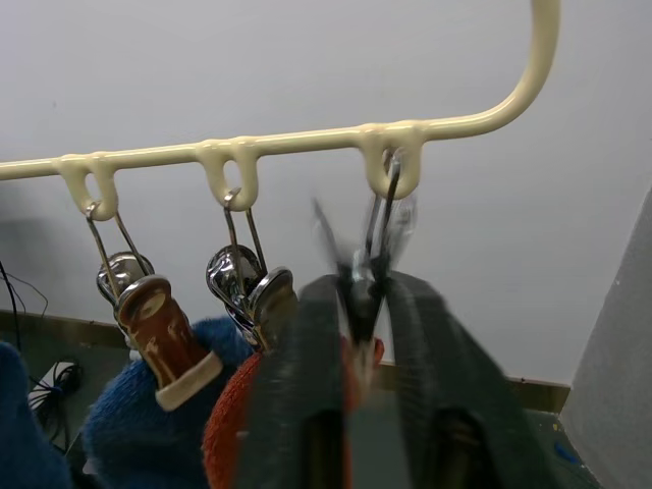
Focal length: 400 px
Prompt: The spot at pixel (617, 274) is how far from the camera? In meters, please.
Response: Looks like 0.764 meters.

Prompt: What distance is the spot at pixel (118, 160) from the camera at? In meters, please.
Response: Approximately 0.140 meters.

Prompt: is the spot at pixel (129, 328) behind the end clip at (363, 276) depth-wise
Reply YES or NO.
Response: YES.

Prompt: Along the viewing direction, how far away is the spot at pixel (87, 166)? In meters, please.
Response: 0.140 meters from the camera.

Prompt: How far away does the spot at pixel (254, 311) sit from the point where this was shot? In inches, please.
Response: Around 4.7 inches.

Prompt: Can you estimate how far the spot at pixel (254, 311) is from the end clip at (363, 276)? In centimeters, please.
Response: My estimate is 3.8 centimeters.

